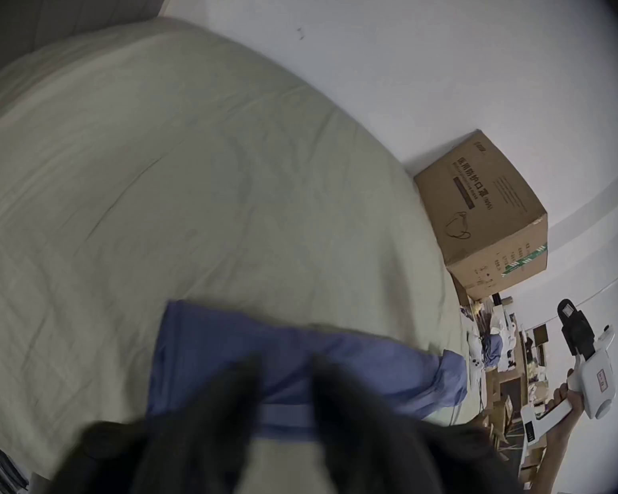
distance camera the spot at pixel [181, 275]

186 mm

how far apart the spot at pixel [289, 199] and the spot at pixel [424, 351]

417 mm

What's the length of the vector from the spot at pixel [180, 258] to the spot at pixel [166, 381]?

112 mm

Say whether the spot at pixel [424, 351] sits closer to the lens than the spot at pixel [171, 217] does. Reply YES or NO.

NO

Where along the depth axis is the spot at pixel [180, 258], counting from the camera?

192 mm

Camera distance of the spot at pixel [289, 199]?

339 mm

